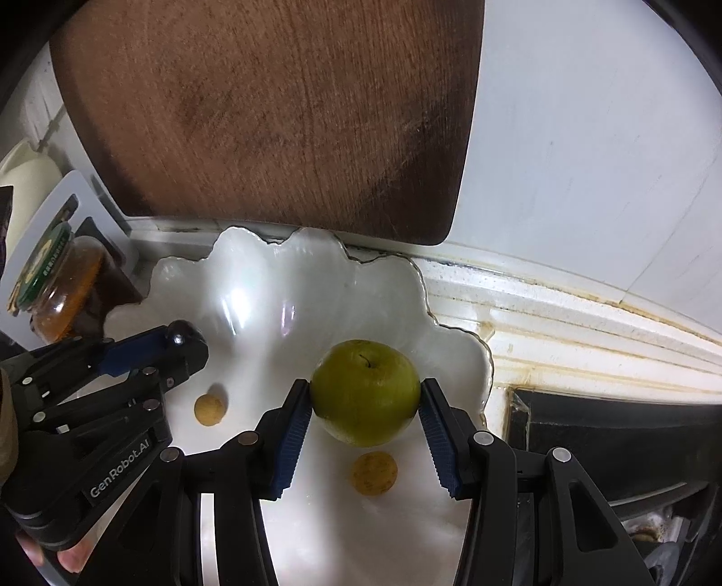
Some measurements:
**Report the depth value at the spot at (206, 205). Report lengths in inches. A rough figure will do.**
around 6 in

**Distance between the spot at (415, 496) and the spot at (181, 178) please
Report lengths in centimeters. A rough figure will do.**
around 23 cm

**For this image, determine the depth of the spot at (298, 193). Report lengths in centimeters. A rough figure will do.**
around 12 cm

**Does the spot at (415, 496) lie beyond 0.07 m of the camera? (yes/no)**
yes

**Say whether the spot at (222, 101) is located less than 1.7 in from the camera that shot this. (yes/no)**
no

